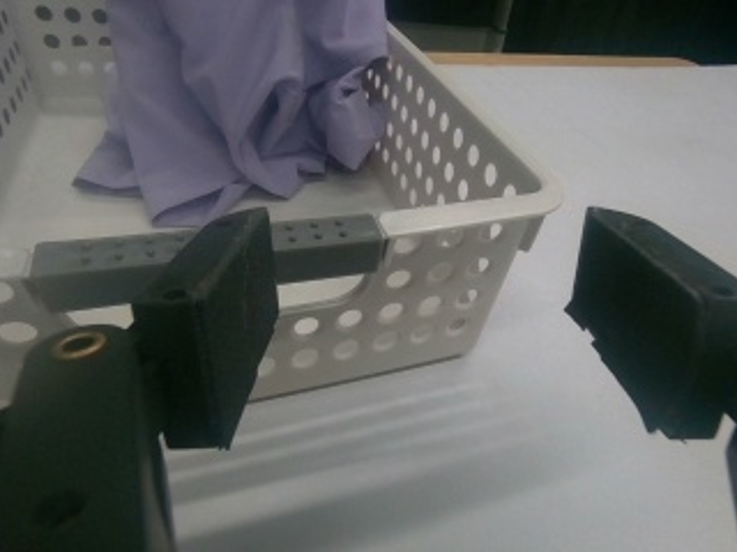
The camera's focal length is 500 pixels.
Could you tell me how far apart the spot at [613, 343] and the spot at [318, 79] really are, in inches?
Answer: 8.7 in
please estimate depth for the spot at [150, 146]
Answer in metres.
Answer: 0.259 m
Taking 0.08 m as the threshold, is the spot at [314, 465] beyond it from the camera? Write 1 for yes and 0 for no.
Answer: 1
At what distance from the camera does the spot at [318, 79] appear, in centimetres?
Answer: 26.7 cm
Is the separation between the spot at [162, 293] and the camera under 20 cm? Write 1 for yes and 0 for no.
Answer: 1
